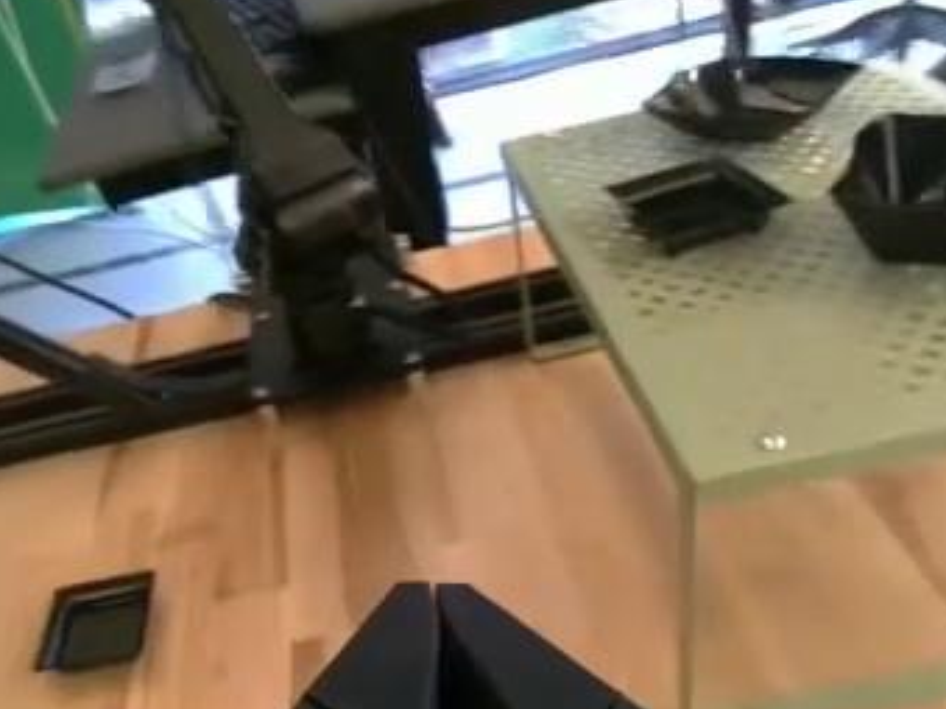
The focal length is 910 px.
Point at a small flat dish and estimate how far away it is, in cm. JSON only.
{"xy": [696, 199], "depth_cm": 41.5}
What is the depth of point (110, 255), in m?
2.93
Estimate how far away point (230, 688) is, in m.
0.46
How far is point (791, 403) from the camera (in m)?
0.31
